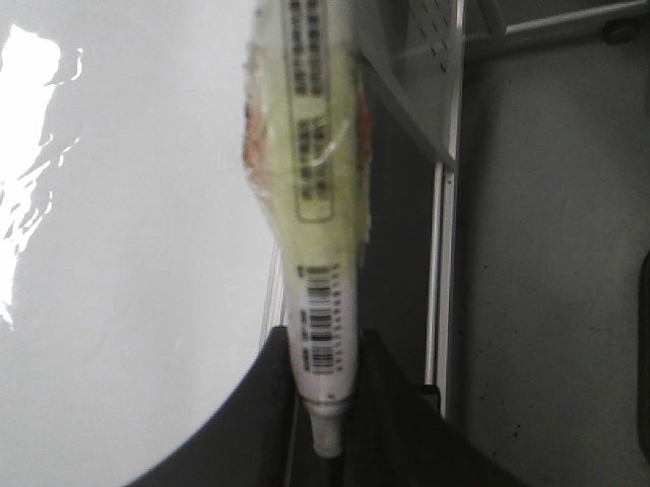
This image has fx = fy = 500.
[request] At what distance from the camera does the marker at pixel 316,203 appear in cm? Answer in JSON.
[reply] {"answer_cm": 8.4}
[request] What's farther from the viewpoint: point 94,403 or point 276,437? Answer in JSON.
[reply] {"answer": "point 94,403"}
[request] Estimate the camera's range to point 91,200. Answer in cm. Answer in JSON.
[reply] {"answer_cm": 26.8}
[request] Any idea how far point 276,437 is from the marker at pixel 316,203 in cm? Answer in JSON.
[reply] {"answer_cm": 3.7}
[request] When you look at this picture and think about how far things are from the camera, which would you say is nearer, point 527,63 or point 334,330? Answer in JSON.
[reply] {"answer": "point 334,330"}
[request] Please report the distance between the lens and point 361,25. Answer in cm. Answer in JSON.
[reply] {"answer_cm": 46.4}
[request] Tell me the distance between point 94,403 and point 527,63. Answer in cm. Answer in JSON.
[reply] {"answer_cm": 114.9}
